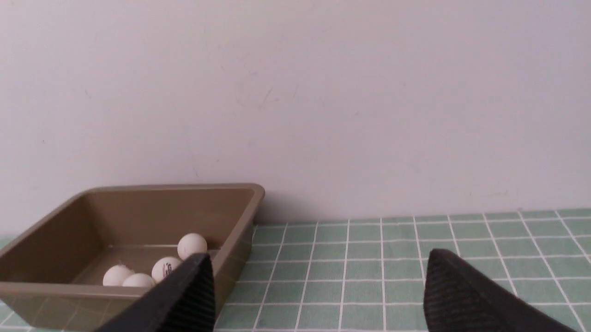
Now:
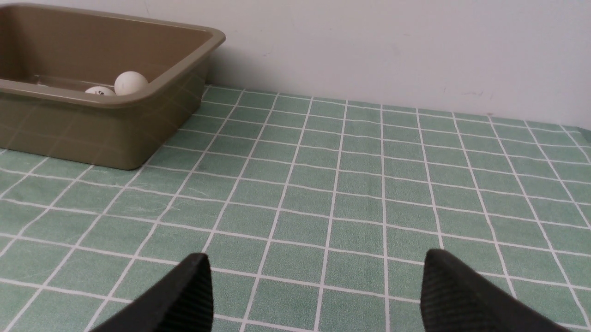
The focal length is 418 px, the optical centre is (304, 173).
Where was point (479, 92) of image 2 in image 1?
[503, 192]
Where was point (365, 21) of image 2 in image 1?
[383, 153]
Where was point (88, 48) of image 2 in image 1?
[152, 217]
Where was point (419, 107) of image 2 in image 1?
[450, 213]
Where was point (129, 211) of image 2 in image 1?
out of view
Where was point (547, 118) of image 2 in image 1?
[578, 204]
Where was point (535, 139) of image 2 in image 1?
[570, 232]
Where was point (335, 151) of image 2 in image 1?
[378, 281]
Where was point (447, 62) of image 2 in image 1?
[466, 172]
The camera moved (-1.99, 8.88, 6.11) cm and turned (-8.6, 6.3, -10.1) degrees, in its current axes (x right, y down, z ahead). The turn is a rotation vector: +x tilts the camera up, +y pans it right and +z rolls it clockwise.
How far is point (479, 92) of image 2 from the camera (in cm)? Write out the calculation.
Same point in image 1: (503, 192)
Lens distortion: small
Corrected for the turn = (503, 192) rotated by (8.6, -6.3, 10.1) degrees = (448, 159)
Disparity in y = 159 − 92 = 67 px
Pixels from centre = 159 − 173 = -14 px
Depth = (focal length × move down − pixels from centre × move ahead) ÷ disparity = (418 × 8.88 − (-14) × 6.11) ÷ 67 = (3711.84 − (-85.54)) ÷ 67 = 3797.38 ÷ 67 = 56.7 cm
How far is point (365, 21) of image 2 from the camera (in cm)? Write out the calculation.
Same point in image 1: (383, 153)
Lens distortion: small
Corrected for the turn = (383, 153) rotated by (8.6, -6.3, 10.1) degrees = (345, 101)
Disparity in y = 101 − 21 = 80 px
Pixels from centre = 101 − 173 = -72 px
Depth = (focal length × move down − pixels from centre × move ahead) ÷ disparity = (418 × 8.88 − (-72) × 6.11) ÷ 80 = (3711.84 − (-439.92)) ÷ 80 = 4151.76 ÷ 80 = 51.9 cm
